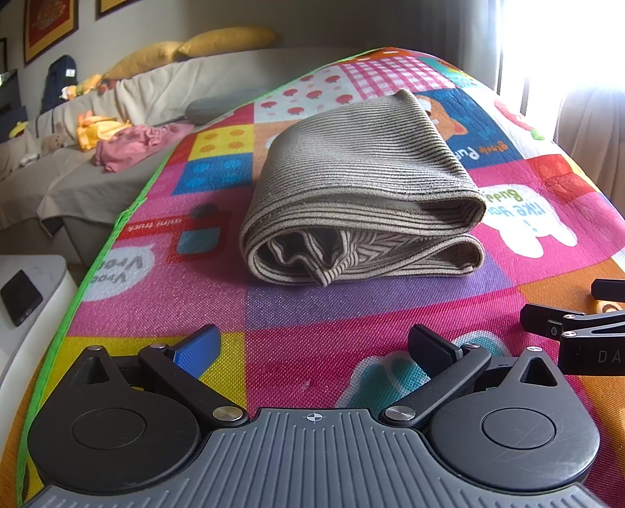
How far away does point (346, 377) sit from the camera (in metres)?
0.145

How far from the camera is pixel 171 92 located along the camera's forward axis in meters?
1.060

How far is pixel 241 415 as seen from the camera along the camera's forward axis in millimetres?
62

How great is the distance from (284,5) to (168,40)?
629 millimetres

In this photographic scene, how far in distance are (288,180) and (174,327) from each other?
4.61 inches

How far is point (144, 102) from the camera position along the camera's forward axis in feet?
3.554

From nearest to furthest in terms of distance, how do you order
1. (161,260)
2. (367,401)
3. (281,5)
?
(367,401)
(161,260)
(281,5)

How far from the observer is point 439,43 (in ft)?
2.433

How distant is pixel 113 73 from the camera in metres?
0.999

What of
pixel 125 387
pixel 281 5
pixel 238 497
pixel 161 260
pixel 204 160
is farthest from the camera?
pixel 281 5

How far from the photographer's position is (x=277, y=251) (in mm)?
176

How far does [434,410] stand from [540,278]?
20.9 centimetres

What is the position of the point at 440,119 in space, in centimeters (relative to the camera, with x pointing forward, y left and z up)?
(40.5, -20.0, 21.8)

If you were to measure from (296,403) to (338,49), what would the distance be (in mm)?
1313

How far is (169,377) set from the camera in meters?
0.074

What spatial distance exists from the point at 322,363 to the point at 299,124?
0.688 ft

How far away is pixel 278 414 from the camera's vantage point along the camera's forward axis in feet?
0.198

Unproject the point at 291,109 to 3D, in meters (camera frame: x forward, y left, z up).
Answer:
(0.483, 0.042, 0.264)

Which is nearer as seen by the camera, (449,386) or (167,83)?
(449,386)

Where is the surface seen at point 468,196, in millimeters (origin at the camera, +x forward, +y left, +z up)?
(157, -91, 36)

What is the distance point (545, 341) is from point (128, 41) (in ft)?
6.457

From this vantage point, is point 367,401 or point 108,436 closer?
point 108,436

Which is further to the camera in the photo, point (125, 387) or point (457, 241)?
point (457, 241)
